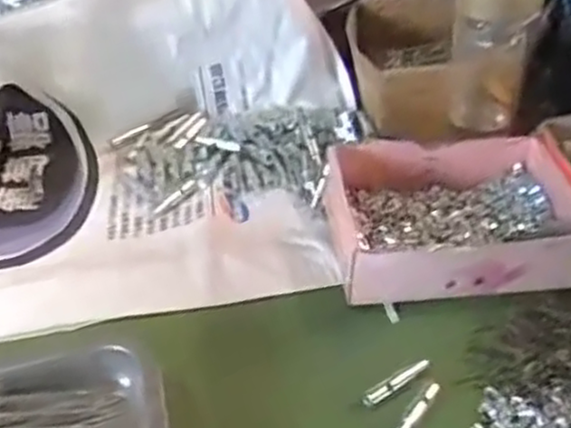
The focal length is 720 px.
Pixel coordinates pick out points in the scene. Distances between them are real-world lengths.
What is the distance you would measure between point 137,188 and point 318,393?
0.954 ft

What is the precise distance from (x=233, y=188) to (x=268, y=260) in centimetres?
10.1

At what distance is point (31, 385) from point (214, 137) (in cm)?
33.8

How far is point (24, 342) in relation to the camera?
0.520 m

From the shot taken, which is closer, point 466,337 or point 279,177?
point 466,337

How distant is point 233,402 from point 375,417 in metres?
0.096

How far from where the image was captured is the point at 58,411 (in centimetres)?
45.5

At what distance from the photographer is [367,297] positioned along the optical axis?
20.53 inches

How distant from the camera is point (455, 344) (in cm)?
50.7

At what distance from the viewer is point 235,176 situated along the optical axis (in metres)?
0.666

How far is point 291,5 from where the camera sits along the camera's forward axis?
732 mm

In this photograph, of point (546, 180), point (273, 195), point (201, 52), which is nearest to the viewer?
point (546, 180)

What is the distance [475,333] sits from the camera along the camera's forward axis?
1.693ft

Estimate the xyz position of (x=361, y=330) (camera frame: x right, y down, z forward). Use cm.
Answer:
(5.5, 8.5, 52.0)

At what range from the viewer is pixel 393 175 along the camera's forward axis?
2.052 feet

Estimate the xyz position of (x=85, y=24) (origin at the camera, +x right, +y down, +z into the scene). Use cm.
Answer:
(-19.4, -18.2, 70.3)

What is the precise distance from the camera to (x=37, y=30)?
2.281 ft

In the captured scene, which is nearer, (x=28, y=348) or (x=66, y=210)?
(x=28, y=348)

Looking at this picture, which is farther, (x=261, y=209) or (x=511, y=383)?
(x=261, y=209)

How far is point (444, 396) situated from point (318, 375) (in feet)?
0.275

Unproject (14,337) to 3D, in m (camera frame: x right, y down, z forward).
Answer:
(-0.205, 0.093, 0.530)

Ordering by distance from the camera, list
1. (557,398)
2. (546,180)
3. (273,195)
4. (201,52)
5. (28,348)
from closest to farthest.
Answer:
(557,398)
(28,348)
(546,180)
(273,195)
(201,52)

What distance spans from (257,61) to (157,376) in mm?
401
